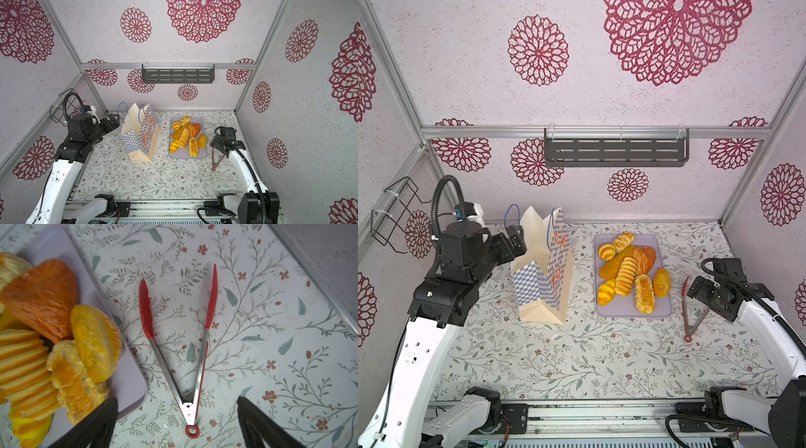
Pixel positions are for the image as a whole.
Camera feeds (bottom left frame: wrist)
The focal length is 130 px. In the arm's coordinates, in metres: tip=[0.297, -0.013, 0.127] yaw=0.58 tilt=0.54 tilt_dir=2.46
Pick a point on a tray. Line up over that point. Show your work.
Tray: pixel (127, 385)
Spot straight below the gripper: (189, 367)
Gap right in the picture ~ -0.111 m
Gap up in the picture ~ -0.033 m
Picture right, in the arm's axes = (cos(yaw), sin(yaw)) = (cos(0.58), sin(0.58)) = (0.836, 0.548)
Picture up, in the arm's axes = (-sin(yaw), cos(yaw)) = (-0.548, 0.836)
Move = gap right * picture right + gap up * picture up = -0.111 * (0.836, 0.548) + (-0.033) * (-0.548, 0.836) = (-0.075, -0.088) m
Target = tip + move = (0.297, -0.013) + (-0.075, -0.088) = (0.222, -0.101) m
Length of the move = sqrt((-0.075)**2 + (-0.088)**2) = 0.116 m
Lined up before the move (within 0.02 m)? 0.116 >= 0.02, so no
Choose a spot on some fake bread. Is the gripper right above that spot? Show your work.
Fake bread: pixel (52, 326)
Spot straight below the gripper: (189, 367)
Gap right in the picture ~ -0.224 m
Gap up in the picture ~ 0.064 m
Picture right, in the arm's axes = (cos(yaw), sin(yaw)) = (cos(0.58), sin(0.58)) = (0.836, 0.548)
Picture up, in the arm's axes = (-sin(yaw), cos(yaw)) = (-0.548, 0.836)
Move = gap right * picture right + gap up * picture up = -0.224 * (0.836, 0.548) + 0.064 * (-0.548, 0.836) = (-0.222, -0.069) m
Target = tip + move = (0.297, -0.013) + (-0.222, -0.069) = (0.075, -0.082) m
Length of the move = sqrt((-0.222)**2 + (-0.069)**2) = 0.232 m
Lined up (within 0.02 m)? 0.232 >= 0.02, so no
